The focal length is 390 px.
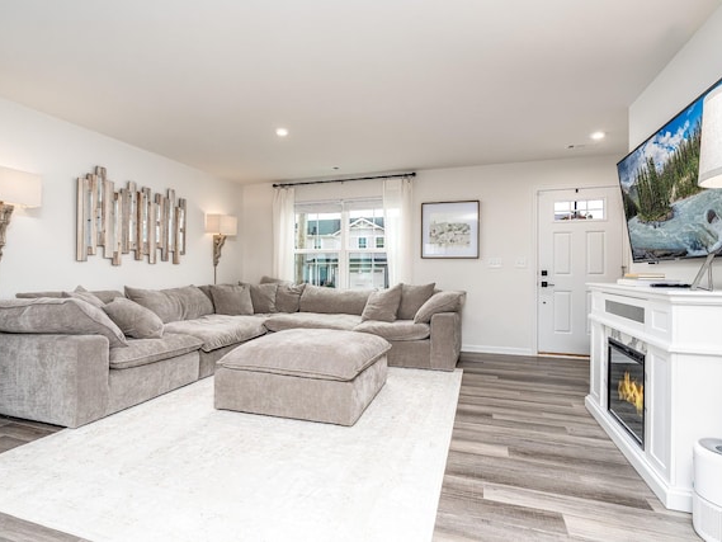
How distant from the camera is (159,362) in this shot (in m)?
3.16

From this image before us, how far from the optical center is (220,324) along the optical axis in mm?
4179

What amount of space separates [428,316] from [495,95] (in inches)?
86.5

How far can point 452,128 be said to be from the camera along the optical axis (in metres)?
3.76

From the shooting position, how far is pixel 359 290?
5.33 metres

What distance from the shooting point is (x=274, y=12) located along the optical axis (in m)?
2.05

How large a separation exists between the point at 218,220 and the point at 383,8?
403cm

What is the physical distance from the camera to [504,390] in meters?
3.44

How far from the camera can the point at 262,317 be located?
4.87 metres

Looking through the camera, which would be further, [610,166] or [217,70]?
[610,166]

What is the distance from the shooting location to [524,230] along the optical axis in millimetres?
4922

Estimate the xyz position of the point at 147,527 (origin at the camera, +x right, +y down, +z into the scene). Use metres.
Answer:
(-0.84, 1.01, 1.55)

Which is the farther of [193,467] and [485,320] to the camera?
[485,320]

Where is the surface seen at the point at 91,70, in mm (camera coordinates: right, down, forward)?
(-1824, -1360, 2656)

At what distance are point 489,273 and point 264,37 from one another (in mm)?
3826

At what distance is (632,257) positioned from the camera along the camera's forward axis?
290 cm

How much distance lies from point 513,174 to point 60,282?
507 cm

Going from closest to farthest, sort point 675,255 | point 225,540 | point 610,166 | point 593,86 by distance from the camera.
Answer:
point 225,540 → point 675,255 → point 593,86 → point 610,166

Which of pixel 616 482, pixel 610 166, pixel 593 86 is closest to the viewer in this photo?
pixel 616 482

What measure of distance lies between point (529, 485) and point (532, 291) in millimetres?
3359

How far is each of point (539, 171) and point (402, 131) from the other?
6.91 feet

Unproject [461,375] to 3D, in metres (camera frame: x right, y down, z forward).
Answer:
(1.01, 1.04, 3.92)

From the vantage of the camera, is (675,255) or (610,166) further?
(610,166)
